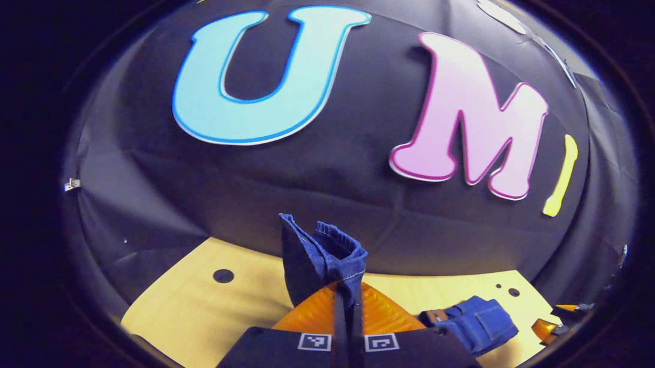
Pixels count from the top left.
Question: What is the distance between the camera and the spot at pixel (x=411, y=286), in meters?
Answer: 0.401 meters

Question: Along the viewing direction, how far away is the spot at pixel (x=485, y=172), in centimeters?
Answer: 26.4 centimeters

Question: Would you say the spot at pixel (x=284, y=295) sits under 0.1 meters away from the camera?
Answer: no

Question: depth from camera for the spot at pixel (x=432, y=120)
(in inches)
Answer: 9.8 inches

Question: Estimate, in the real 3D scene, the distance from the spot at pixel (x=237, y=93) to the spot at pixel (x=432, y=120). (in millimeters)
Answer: 311 millimeters

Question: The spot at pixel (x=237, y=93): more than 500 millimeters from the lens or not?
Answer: no

